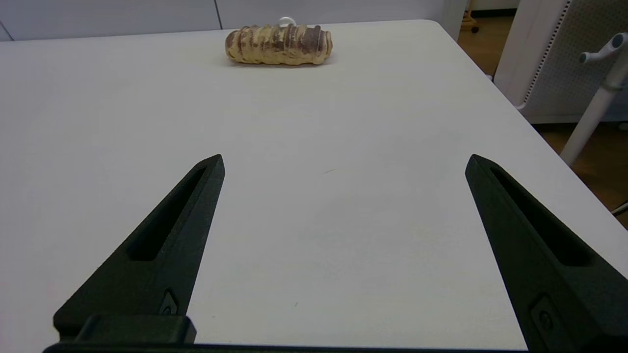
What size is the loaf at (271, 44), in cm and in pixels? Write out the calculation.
True size ~ 15.6 cm
Opposite edges: (225, 44), (332, 44)
Size in pixels = 332 - 225 = 107 px
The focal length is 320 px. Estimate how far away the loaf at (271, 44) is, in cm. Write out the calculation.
Distance = focal length * true size / size in pixels = 320 * 15.6 / 107 = 46.7 cm
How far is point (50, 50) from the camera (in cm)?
60.0
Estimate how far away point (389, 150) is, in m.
0.311
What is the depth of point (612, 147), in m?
1.353
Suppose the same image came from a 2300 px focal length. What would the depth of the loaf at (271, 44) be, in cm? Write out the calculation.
Distance = focal length * true size / size in pixels = 2300 * 15.6 / 107 = 335.3 cm
